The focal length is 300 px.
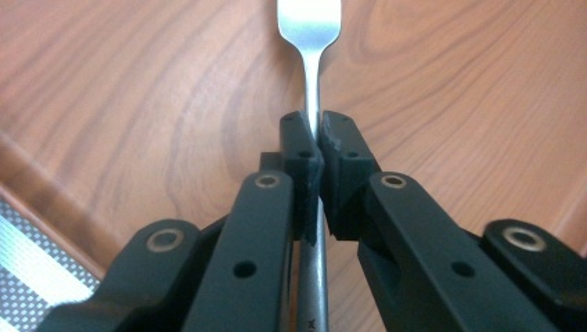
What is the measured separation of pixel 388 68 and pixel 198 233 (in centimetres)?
10.7

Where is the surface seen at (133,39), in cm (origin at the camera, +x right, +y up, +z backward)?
(-5.8, 4.6, -10.9)

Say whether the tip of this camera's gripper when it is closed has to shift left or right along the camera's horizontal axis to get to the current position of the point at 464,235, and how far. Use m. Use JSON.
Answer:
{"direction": "right", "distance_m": 0.030}

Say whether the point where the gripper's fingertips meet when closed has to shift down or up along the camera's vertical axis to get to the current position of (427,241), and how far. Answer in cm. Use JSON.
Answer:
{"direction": "down", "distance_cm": 2.0}

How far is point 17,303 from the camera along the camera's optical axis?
100 mm

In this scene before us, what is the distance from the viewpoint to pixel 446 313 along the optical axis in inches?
1.85

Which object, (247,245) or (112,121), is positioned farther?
(112,121)

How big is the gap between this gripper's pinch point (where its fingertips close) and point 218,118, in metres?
0.037

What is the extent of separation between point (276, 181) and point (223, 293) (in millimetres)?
35

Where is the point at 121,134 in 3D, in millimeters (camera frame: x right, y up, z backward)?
(-61, 11, -106)

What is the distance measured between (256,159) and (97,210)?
0.191 feet

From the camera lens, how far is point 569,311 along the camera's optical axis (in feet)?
0.159

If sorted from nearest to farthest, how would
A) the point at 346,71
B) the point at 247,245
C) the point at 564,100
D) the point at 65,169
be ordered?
the point at 247,245 → the point at 65,169 → the point at 346,71 → the point at 564,100

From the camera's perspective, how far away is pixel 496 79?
0.146 metres

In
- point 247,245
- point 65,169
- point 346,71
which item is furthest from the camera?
point 346,71

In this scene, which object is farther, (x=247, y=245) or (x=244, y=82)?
(x=244, y=82)

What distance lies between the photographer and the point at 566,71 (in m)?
0.158

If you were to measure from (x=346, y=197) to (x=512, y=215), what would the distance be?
0.360 feet

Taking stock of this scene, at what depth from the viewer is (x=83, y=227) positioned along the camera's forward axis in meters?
0.102

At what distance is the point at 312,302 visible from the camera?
3.66 inches

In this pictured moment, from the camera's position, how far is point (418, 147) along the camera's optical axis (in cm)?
13.4

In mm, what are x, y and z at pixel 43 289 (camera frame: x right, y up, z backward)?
(-85, -42, -102)

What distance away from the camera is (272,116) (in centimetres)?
11.9

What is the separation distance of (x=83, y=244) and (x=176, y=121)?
0.171 feet

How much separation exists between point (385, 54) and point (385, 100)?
20 millimetres

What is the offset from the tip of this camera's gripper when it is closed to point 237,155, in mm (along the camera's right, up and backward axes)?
(-26, -1, -7)

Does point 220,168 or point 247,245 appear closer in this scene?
point 247,245
